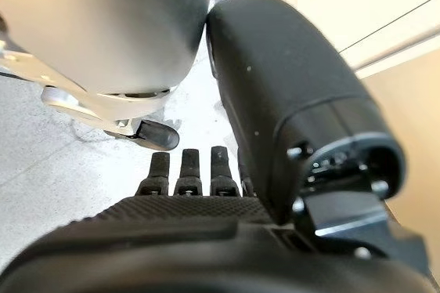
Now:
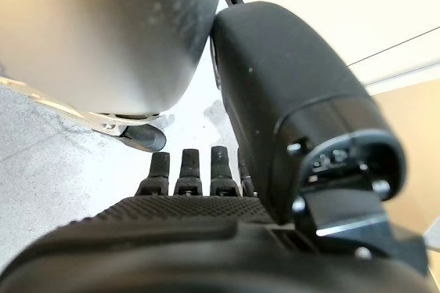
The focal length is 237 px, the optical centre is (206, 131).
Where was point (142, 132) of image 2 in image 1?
[156, 132]
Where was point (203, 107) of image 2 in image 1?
[213, 101]
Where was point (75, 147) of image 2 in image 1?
[92, 152]
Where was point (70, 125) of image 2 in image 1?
[85, 131]
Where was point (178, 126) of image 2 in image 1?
[189, 122]
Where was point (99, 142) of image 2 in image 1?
[114, 145]
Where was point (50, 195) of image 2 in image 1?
[72, 201]
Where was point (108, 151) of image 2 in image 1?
[124, 153]
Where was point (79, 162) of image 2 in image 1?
[97, 167]
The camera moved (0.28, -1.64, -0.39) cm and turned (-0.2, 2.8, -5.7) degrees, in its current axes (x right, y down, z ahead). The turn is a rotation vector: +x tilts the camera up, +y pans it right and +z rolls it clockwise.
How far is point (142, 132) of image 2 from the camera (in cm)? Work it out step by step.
Same point in image 1: (156, 132)
Lens distortion: small
Corrected for the turn = (156, 132) rotated by (0.2, -2.8, 5.7) degrees = (144, 126)
Disparity in y = 126 - 132 = -6 px, too small to triangulate
Depth ≈ 52.8 cm
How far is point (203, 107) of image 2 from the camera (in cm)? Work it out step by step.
Same point in image 1: (213, 101)
Lens distortion: small
Corrected for the turn = (213, 101) rotated by (0.2, -2.8, 5.7) degrees = (204, 100)
Disparity in y = 100 - 107 = -7 px, too small to triangulate
Depth ≈ 62.9 cm
